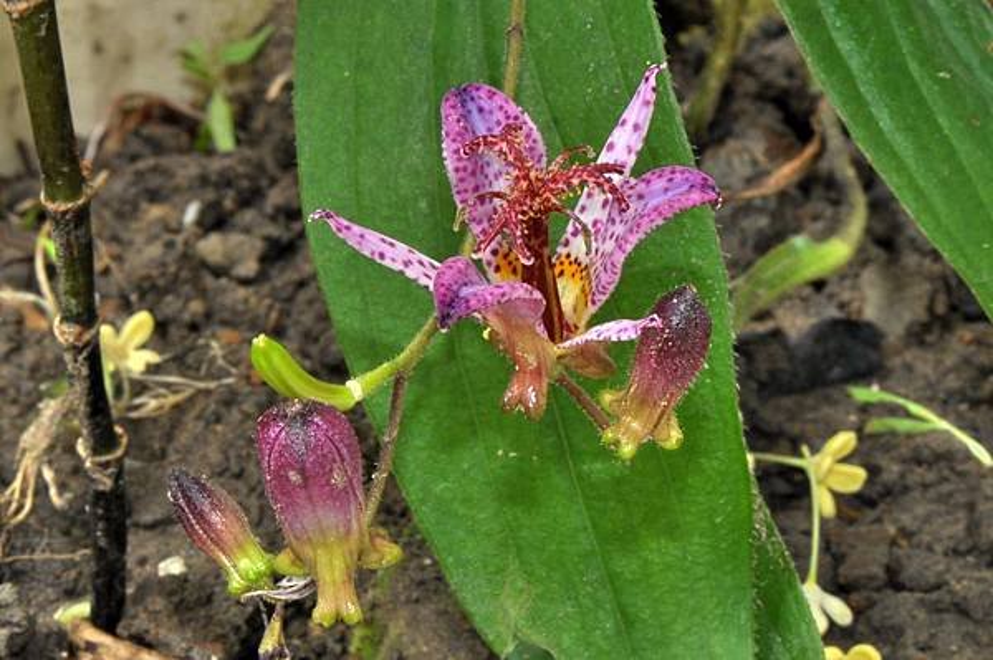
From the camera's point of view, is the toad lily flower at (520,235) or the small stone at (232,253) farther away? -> small stone
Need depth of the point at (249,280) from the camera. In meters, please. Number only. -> 0.286
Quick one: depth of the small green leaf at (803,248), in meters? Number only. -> 0.264
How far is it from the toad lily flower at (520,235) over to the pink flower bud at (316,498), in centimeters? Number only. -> 3.2
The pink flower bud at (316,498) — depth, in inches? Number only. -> 7.3
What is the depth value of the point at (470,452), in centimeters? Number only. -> 21.2
